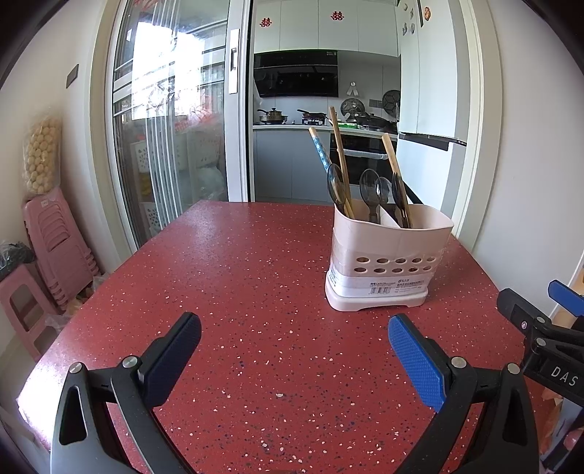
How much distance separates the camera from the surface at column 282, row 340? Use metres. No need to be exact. 0.25
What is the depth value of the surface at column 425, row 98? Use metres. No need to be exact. 0.64
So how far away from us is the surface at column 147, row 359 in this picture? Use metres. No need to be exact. 0.06
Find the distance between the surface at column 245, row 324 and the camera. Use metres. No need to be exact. 0.26
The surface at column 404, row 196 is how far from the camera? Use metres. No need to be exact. 0.24
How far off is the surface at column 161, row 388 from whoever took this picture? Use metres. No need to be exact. 0.06
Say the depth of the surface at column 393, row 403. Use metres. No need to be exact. 0.17
